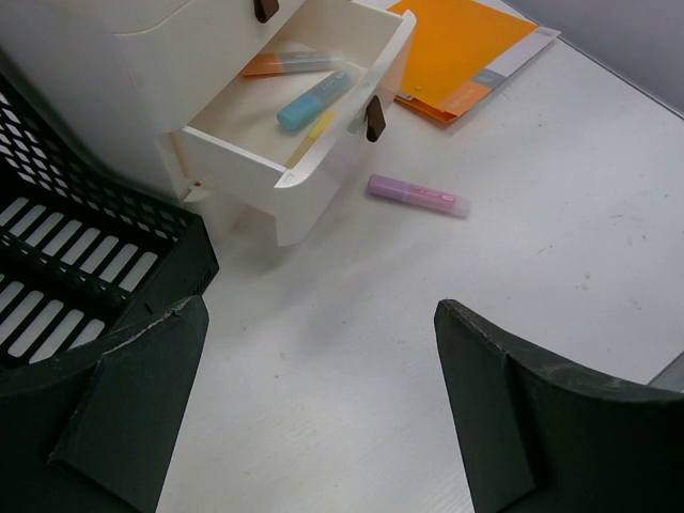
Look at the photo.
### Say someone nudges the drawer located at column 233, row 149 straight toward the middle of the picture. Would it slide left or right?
right

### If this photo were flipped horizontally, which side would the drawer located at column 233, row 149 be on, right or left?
right

